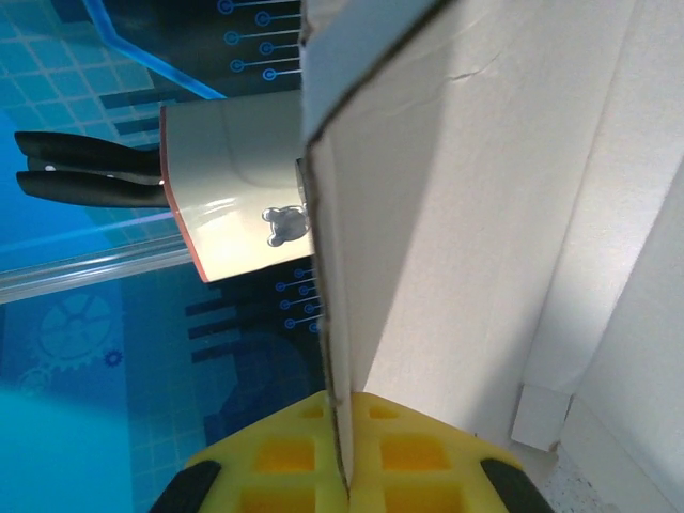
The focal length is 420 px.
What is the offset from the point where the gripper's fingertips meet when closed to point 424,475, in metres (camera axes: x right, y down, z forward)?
(0.010, -0.004, -0.033)

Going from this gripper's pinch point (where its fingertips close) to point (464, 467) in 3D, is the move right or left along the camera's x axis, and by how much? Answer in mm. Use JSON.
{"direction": "right", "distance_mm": 16}

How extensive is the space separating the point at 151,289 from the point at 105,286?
0.271ft

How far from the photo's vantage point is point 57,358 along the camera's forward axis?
2.242 ft

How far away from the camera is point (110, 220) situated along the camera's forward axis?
689mm

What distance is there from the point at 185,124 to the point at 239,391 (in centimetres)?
46.3

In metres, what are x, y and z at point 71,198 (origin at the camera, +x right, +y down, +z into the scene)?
(-0.228, -0.052, 0.347)

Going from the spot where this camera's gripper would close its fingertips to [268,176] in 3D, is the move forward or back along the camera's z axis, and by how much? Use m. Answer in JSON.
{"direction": "forward", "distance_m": 0.229}

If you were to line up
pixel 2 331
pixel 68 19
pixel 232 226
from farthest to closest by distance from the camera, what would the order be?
pixel 2 331
pixel 68 19
pixel 232 226

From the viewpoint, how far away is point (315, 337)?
2.356 feet

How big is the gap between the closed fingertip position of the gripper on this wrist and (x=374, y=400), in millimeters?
11

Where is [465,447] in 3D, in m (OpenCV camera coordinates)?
(0.020, 0.030, 0.067)

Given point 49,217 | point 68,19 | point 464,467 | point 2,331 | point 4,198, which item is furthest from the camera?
point 2,331

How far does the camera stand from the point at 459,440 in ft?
0.225

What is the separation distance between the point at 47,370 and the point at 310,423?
0.777m

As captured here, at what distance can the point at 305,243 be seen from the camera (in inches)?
15.07

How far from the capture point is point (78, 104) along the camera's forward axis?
0.507m

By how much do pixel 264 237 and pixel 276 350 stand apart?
38.8cm

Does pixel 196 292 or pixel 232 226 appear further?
pixel 196 292

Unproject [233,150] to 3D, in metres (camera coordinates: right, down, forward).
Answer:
(-0.085, -0.086, 0.324)

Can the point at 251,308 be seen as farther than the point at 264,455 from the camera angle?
Yes

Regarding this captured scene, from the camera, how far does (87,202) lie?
1.158 feet

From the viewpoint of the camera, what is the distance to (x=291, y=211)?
34.6 centimetres

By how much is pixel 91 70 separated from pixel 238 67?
0.548 feet

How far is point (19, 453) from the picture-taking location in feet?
2.014

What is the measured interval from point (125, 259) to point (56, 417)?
0.273 metres
